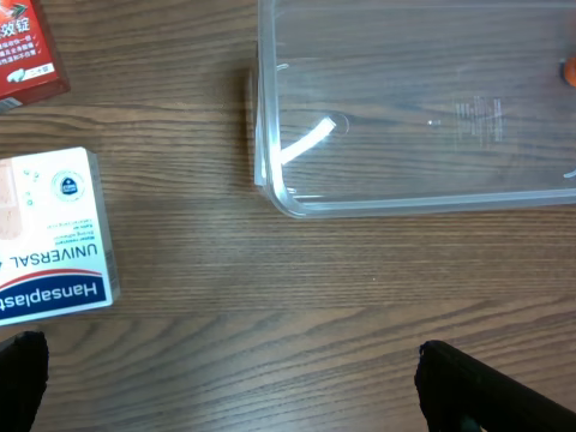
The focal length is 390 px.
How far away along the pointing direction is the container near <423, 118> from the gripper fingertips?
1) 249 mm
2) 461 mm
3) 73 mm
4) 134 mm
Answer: 1)
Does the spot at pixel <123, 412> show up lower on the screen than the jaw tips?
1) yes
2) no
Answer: 1)
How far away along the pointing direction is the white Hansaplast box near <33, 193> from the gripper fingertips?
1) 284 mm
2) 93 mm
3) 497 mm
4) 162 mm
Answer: 4)
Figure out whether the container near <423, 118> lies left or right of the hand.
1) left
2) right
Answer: 2)
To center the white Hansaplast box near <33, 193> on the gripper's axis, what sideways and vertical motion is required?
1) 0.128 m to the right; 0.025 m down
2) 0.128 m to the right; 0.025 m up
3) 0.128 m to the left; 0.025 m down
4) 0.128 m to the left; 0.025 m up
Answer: 3)
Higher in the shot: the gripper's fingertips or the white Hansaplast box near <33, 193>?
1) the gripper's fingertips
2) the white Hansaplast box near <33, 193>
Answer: 2)
